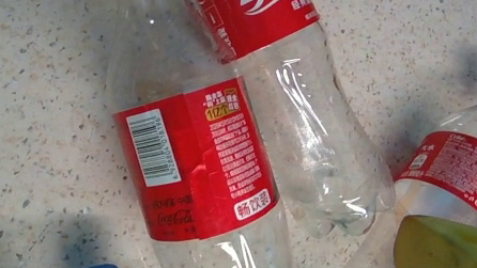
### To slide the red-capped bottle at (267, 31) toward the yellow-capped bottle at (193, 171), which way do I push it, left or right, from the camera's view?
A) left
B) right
A)

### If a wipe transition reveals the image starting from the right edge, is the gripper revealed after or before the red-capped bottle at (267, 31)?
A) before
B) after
B)

